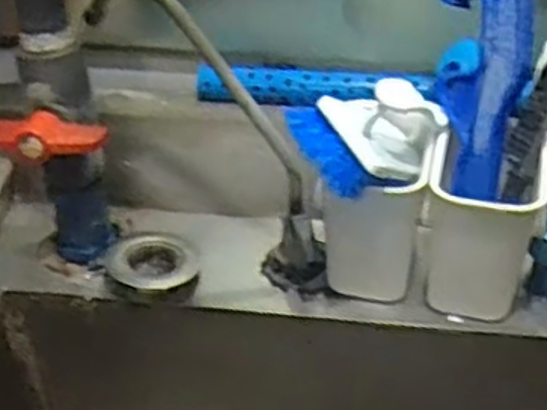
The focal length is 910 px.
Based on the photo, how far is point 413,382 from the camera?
99.2cm

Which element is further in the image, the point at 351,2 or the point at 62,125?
the point at 351,2

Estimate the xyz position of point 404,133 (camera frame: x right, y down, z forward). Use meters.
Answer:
(0.088, -0.048, 0.621)

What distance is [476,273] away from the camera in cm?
60.9

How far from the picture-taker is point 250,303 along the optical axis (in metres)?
0.653

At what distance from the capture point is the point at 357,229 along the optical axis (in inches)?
23.69

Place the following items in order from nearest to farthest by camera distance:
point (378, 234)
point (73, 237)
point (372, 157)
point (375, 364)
point (372, 157) < point (378, 234) < point (73, 237) < point (375, 364)

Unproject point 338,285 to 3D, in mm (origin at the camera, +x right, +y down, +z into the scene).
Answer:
(45, 57, 643)

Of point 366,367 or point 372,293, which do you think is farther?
point 366,367

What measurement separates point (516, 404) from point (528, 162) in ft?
1.479

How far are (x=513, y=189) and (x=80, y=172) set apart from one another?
0.968 feet

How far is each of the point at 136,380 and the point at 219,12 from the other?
439mm

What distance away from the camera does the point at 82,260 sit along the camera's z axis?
2.194 ft

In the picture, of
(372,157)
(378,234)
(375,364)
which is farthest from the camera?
(375,364)

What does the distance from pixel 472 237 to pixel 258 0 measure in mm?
234

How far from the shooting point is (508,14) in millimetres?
577

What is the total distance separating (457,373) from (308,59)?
17.70 inches

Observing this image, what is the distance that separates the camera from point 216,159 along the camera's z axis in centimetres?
71.2

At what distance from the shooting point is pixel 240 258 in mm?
678

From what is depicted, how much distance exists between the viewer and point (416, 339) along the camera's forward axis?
0.992 meters

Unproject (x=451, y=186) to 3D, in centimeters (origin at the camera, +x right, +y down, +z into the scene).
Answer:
(11.5, -1.2, 59.5)

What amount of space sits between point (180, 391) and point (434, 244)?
444 millimetres

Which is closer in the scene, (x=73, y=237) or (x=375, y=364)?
(x=73, y=237)
